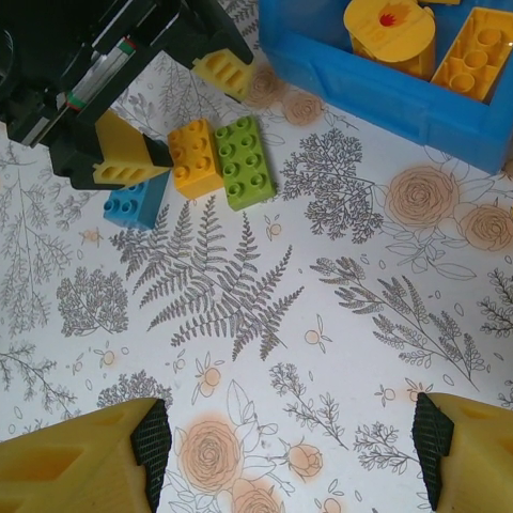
Question: The small blue brick at (131, 207) doesn't move. Which way, right or left, does the green brick at (248, 184) need to travel in the image to reach it?
Answer: left

Question: If we drive the gripper forward 10 cm, do the fingertips go past the point where they'd be even with the small blue brick at (131, 207)? Yes or no?
Answer: no

